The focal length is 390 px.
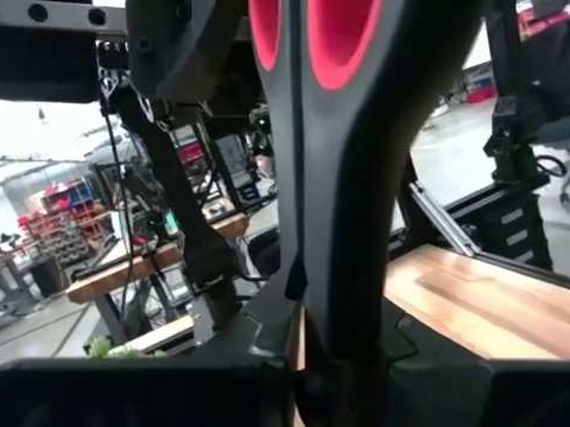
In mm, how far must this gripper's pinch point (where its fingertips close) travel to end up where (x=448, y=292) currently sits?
466

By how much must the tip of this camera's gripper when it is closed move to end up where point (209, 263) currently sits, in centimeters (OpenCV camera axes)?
(-12.6, 5.8, 48.3)

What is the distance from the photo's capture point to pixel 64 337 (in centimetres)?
372.8

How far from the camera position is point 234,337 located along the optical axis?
0.064 metres

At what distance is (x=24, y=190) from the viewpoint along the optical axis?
4674 millimetres

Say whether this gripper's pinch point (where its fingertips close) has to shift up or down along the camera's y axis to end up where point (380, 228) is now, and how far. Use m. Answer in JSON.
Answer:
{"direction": "up", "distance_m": 0.018}

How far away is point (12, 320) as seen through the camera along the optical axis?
196.71 inches

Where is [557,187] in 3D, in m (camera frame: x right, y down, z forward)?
(1.885, -0.176, 2.647)

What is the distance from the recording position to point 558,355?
34.9 centimetres

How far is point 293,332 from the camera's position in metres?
0.068

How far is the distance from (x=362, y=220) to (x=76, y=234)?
5572mm

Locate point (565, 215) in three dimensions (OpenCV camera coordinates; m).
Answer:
(1.663, 0.011, 2.265)

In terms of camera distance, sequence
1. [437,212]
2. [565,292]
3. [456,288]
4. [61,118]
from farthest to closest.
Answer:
[61,118] > [437,212] > [456,288] > [565,292]

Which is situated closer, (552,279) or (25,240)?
(552,279)

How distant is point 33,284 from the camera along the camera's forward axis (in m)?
5.047

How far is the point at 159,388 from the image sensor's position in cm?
3.4

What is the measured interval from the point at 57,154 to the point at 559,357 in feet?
17.561

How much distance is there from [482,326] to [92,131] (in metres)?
5.213

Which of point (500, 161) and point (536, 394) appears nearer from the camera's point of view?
point (536, 394)

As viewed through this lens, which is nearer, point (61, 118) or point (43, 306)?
point (61, 118)

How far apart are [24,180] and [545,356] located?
5.533m

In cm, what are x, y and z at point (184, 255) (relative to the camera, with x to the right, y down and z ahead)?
(-15.0, 6.3, 57.3)

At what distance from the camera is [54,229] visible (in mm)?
4842

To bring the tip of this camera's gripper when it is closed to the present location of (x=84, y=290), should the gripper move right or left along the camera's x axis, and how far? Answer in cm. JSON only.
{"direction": "left", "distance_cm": 81.8}

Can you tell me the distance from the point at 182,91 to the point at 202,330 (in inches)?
21.20

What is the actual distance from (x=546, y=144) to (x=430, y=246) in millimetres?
2437

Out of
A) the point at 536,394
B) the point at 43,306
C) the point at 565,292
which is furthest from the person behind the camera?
the point at 43,306
